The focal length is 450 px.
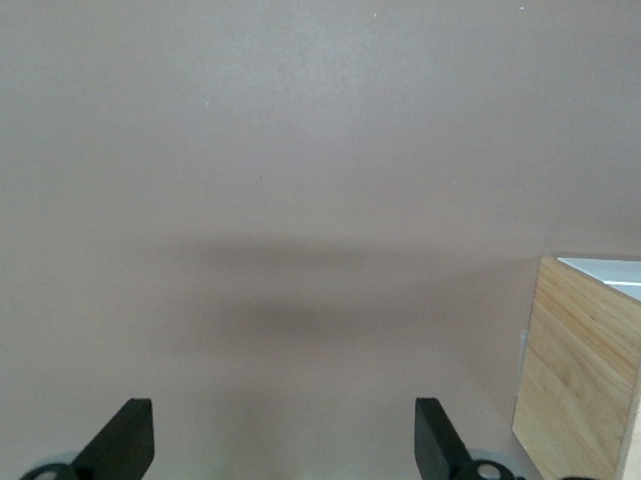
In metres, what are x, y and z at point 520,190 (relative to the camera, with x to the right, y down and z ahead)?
(0.249, -0.061, 0.556)

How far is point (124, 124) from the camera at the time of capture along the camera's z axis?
1.741 feet

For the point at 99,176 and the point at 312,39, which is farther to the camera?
the point at 99,176

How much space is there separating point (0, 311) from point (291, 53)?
1.677 ft

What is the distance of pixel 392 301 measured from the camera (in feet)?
1.929

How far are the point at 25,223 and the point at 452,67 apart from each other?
22.19 inches

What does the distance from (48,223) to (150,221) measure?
0.435ft

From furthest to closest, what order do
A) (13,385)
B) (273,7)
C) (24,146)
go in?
(13,385) → (24,146) → (273,7)

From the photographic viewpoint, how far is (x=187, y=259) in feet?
1.877

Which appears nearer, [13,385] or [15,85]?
[15,85]

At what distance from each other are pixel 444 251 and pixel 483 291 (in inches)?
3.03

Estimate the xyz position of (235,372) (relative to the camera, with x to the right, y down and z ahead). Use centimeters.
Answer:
(-11.7, 18.3, 61.0)

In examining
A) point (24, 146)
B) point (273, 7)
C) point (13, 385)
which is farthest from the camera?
point (13, 385)

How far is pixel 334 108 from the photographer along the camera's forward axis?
0.529 m

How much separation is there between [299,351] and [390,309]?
0.135 metres

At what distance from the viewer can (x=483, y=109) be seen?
1.745ft

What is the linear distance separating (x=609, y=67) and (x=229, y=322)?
1.844 ft

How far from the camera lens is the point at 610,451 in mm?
430

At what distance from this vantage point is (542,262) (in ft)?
1.872

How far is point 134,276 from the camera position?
1.890ft

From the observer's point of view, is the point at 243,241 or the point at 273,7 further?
the point at 243,241

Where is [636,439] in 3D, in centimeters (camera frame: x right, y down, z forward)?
(28.8, 18.2, 40.7)

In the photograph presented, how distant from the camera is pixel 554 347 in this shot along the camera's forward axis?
0.537 metres
